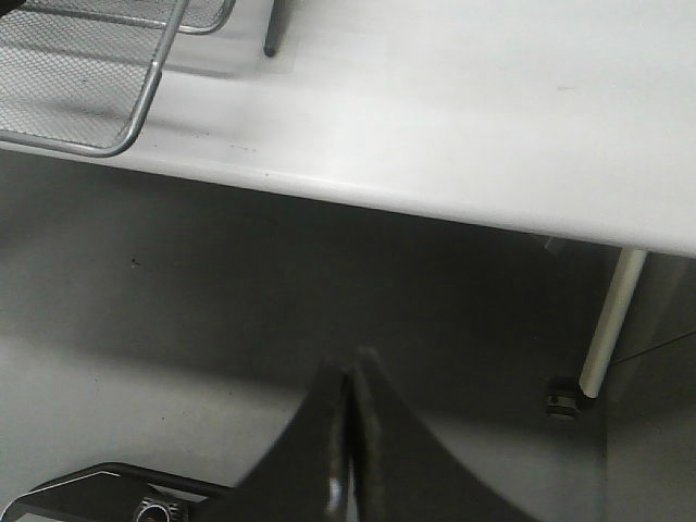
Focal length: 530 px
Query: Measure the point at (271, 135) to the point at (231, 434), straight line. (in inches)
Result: 29.9 inches
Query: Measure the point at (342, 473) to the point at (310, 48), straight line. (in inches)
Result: 17.0 inches
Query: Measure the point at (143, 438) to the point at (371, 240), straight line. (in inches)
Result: 23.3 inches
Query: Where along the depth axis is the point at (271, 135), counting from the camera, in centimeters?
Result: 42.0 centimeters
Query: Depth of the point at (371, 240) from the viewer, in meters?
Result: 1.152 meters
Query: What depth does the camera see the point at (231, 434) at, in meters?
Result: 1.019 meters
